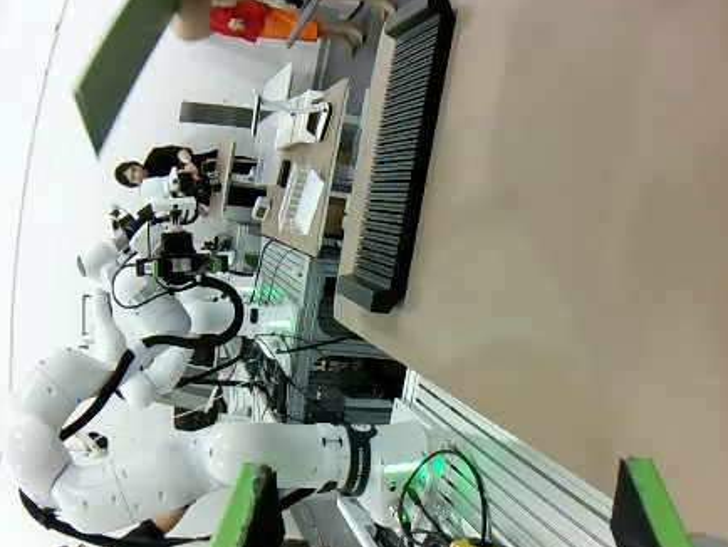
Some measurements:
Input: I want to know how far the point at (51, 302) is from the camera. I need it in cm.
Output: 485.1
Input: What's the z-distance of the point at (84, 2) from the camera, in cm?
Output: 439.0
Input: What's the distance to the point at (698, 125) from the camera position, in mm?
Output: 395
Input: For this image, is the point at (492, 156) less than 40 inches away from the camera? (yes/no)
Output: Yes
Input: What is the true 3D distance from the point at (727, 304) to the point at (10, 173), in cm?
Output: 529.5
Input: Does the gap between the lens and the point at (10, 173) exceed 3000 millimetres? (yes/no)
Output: Yes
